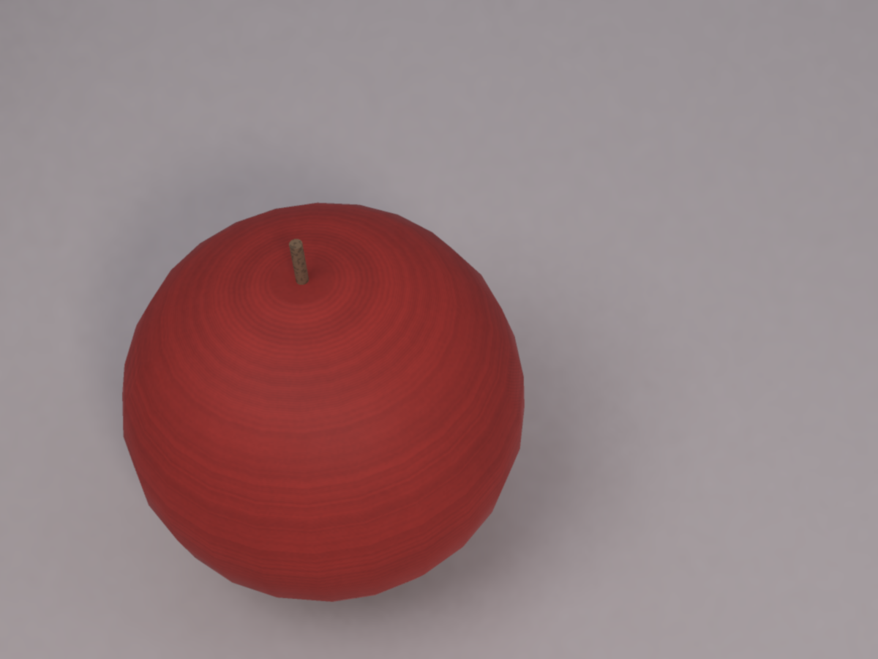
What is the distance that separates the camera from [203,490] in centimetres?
31.0

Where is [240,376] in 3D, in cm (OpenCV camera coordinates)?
(-3.7, 0.9, 30.5)

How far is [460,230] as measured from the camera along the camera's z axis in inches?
16.64

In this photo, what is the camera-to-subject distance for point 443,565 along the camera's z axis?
36.0cm

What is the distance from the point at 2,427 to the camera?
1.282 feet

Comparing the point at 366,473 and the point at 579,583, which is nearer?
the point at 366,473

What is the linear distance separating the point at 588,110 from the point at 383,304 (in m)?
0.16

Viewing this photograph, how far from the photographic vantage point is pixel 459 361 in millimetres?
313

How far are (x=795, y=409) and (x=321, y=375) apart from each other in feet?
0.43

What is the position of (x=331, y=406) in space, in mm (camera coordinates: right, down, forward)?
(-20, 14, 302)

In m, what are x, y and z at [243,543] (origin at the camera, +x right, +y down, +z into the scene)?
(-0.037, 0.041, 0.313)

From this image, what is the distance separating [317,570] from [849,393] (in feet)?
0.46

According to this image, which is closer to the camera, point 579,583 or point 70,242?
point 579,583

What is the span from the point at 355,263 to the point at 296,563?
58mm

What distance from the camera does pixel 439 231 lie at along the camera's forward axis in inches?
16.64

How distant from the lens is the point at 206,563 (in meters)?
0.33

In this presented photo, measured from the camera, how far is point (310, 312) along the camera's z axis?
0.31 meters

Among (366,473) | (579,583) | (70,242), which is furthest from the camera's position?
(70,242)

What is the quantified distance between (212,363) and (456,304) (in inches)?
1.91

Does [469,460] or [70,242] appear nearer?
[469,460]

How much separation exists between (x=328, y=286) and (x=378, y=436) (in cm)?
3.0

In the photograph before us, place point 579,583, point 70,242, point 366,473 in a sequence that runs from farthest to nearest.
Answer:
1. point 70,242
2. point 579,583
3. point 366,473

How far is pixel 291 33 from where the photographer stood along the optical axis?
0.47 metres
